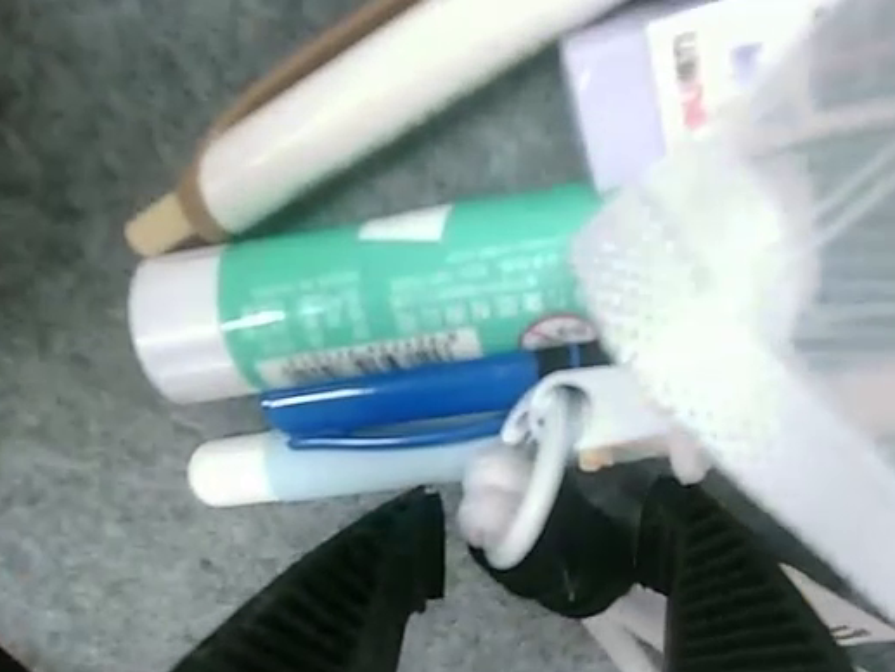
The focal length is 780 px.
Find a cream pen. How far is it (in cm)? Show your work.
Position in the image: (392, 103)
Edge pixels: (323, 33), (389, 143)
Span in pixels = sqrt((389 - 323)**2 + (143 - 33)**2) = 128 px
Real span ~ 1.4 cm
Depth = focal length * real span / span in pixels = 780 * 1.4 / 128 = 8.5 cm
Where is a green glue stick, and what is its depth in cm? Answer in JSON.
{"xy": [378, 312], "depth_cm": 9.2}
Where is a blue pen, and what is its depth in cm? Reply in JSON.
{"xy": [392, 406], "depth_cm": 10.6}
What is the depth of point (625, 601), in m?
0.138
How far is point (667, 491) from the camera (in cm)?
12.6
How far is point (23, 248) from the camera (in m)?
0.108
